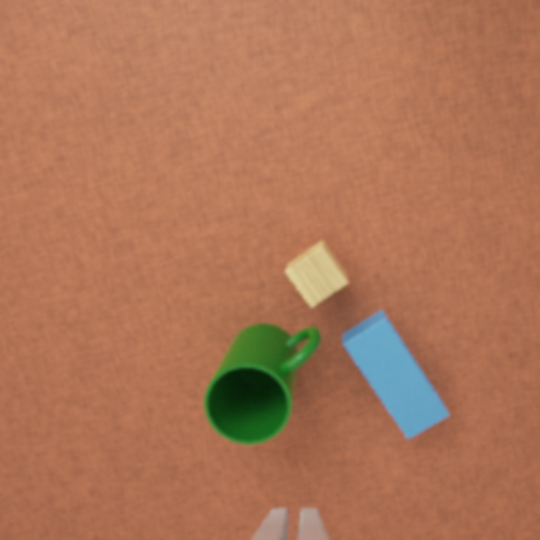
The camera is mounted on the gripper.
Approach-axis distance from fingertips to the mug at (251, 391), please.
29.9 cm.
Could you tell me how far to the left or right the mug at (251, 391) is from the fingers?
Left 6.6 cm.
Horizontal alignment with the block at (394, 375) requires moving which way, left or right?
Right.
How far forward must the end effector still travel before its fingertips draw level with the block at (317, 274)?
27.6 cm.
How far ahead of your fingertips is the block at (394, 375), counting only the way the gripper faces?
28.8 cm.
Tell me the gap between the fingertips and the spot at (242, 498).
41.0 cm.
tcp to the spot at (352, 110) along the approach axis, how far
31.6 cm.
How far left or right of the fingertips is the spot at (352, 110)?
Right 3.0 cm.
